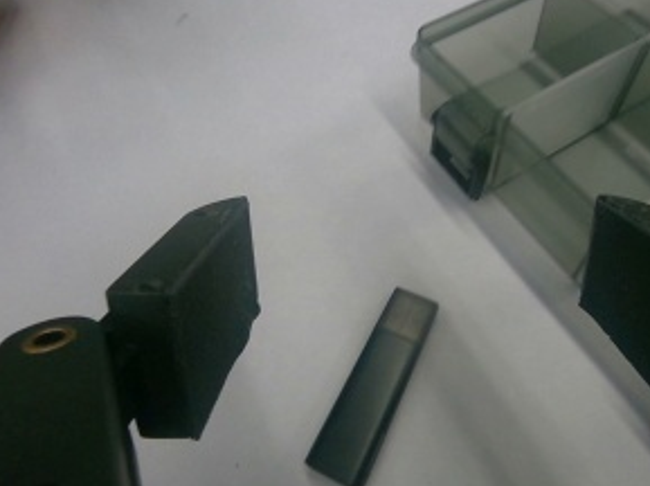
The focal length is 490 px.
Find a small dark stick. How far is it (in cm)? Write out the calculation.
Position in the image: (376, 383)
Endpoints: (332, 477), (422, 298)
Size in pixels = √((422 − 332)² + (477 − 298)²) = 200 px
Actual size ≈ 5.9 cm
Depth = focal length × actual size / size in pixels = 490 × 5.9 / 200 = 14.5 cm
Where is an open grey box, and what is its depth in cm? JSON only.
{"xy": [633, 115], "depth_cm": 18.9}
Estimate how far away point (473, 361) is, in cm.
15.7
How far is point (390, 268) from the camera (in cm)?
17.4
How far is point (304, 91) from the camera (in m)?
0.22
